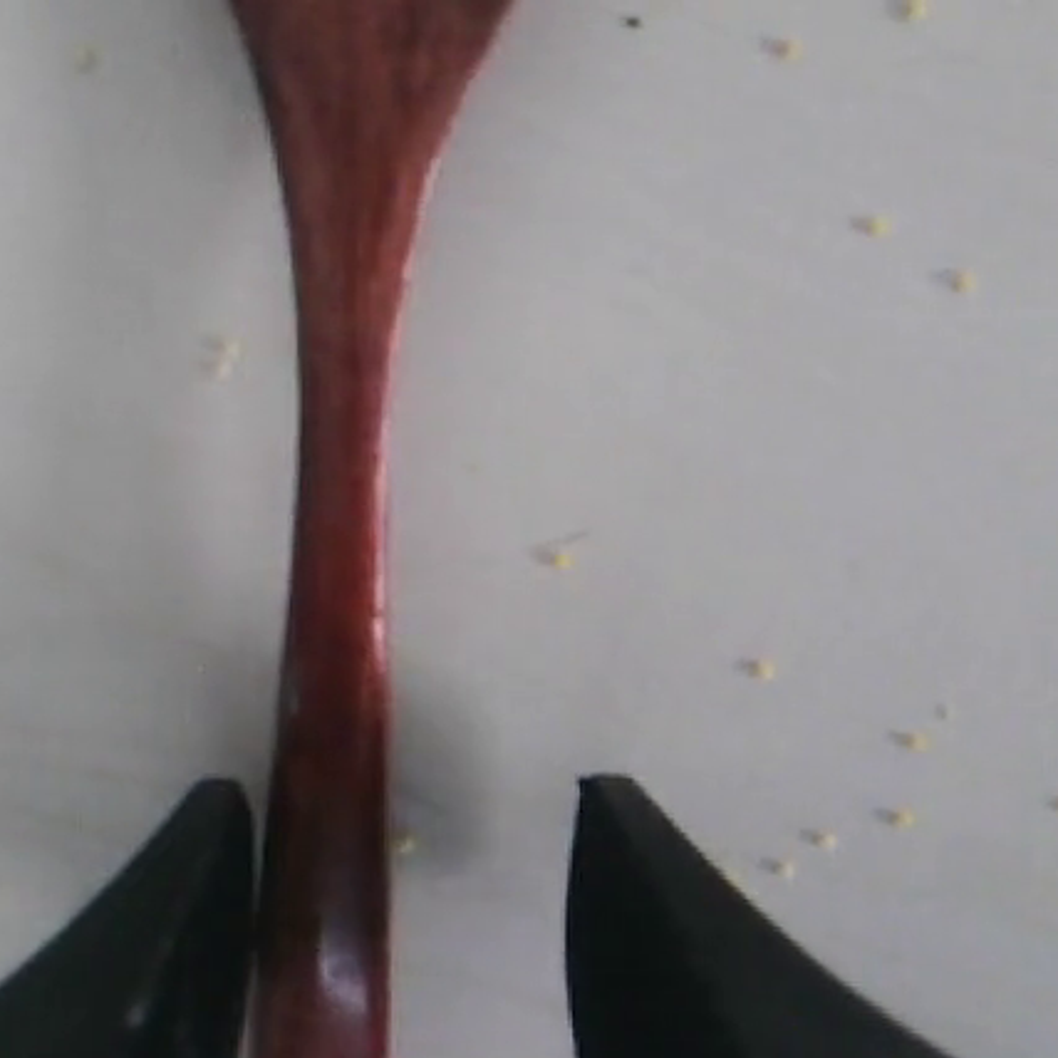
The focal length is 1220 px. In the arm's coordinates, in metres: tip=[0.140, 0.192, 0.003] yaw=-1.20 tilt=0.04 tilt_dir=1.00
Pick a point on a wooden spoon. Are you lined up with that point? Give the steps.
Wooden spoon: at (362, 80)
Spot straight below the gripper: (418, 801)
Error right in the image ~ -0.006 m
Error up in the image ~ 0.072 m
Image right, in the arm's axes = (cos(yaw), sin(yaw)) = (cos(-1.20), sin(-1.20)) = (0.362, -0.932)
Image up, in the arm's axes = (-sin(yaw), cos(yaw)) = (0.932, 0.362)
Move = error right * image right + error up * image up = -0.006 * (0.362, -0.932) + 0.072 * (0.932, 0.362) = (0.065, 0.032) m
Goal = tip + move = (0.140, 0.192) + (0.065, 0.032) = (0.205, 0.224) m
Length of the move = sqrt(0.065**2 + 0.032**2) = 0.072 m
Lined up (within 0.02 m)? 0.072 >= 0.02, so no
